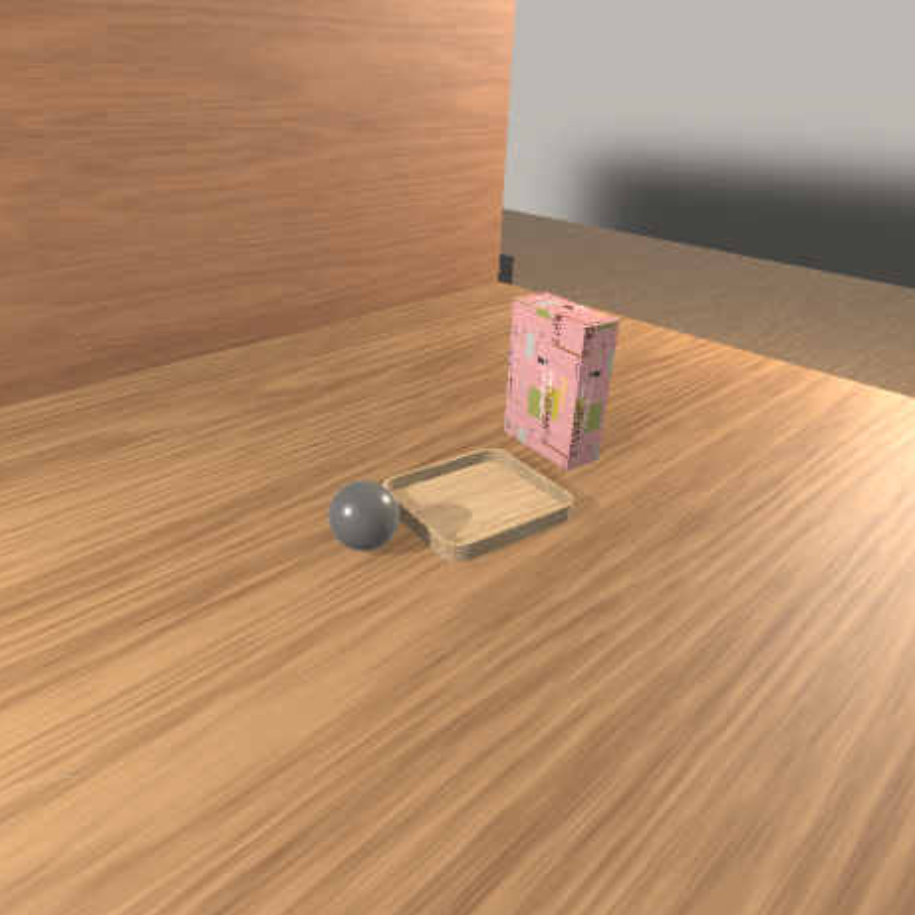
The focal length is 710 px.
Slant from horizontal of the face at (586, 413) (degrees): 90
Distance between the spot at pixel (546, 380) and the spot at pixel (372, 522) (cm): 24.7
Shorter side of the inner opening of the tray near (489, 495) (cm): 11.6
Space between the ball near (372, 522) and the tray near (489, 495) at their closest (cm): 1.7
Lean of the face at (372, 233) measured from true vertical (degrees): 0
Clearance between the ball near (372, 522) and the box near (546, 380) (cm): 19.7
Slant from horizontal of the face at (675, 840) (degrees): 0
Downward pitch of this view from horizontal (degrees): 29
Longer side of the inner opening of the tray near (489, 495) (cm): 13.0
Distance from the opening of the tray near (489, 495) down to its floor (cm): 1.3
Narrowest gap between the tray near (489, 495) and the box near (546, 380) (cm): 4.6
